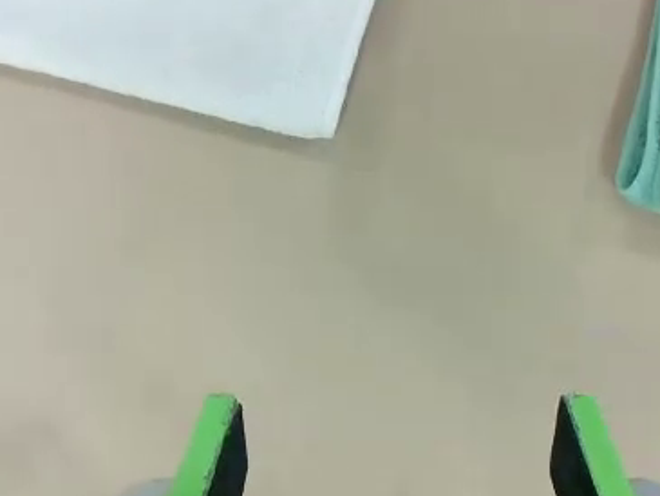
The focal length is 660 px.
point (630, 194) observed depth: 34.2 centimetres
shallower of point (588, 424) and point (76, 402): point (588, 424)
estimated depth of point (290, 248): 35.9 centimetres
distance from camera to point (326, 163): 34.6 centimetres
true distance point (630, 194) to point (326, 163): 17.1 centimetres
distance from camera to point (626, 19): 32.9 centimetres
sensor-to-point (13, 174) distance: 33.7 centimetres
